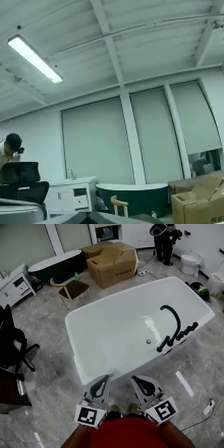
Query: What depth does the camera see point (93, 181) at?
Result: 281cm.
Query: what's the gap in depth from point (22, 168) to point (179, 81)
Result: 244cm.
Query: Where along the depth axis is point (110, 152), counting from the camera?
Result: 323cm.
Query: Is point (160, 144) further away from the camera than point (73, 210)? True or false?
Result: True.
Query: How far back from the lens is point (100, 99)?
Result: 364cm.
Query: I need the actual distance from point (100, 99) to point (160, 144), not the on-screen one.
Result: 167cm.
